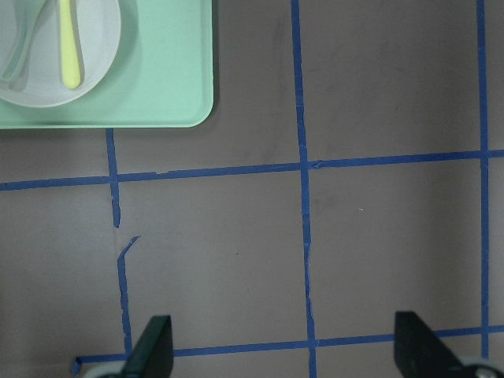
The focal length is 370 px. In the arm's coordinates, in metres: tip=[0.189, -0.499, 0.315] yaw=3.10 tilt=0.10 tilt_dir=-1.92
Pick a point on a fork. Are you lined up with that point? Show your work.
Fork: at (69, 38)
Spot straight below the gripper: (258, 231)
Offset right in the picture ≈ -0.225 m
Offset up in the picture ≈ 0.244 m
Picture right, in the arm's axes = (cos(yaw), sin(yaw)) = (cos(3.10), sin(3.10)) = (-0.999, 0.042)
Picture up, in the arm's axes = (-sin(yaw), cos(yaw)) = (-0.042, -0.999)
Move = offset right × picture right + offset up × picture up = -0.225 × (-0.999, 0.042) + 0.244 × (-0.042, -0.999) = (0.215, -0.253) m
Goal = tip + move = (0.189, -0.499) + (0.215, -0.253) = (0.404, -0.752) m
Length of the move = √(0.215² + (-0.253)²) = 0.332 m
Lined up (within 0.02 m)? 0.332 ≥ 0.02, so no
